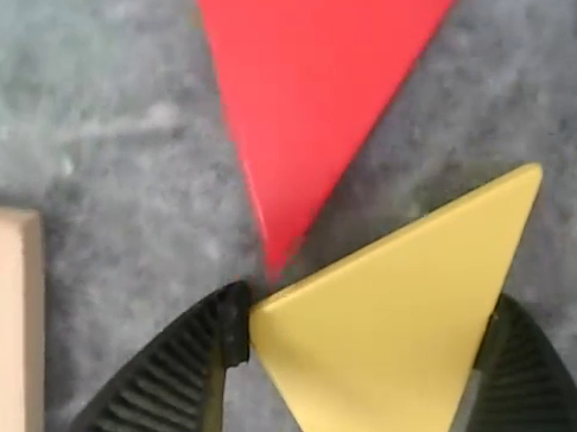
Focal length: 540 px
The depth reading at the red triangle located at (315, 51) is 10.1 centimetres.
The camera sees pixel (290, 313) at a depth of 11.1 centimetres.
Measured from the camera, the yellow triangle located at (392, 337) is 11.1 centimetres away.
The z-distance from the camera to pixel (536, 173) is 10.2 centimetres.
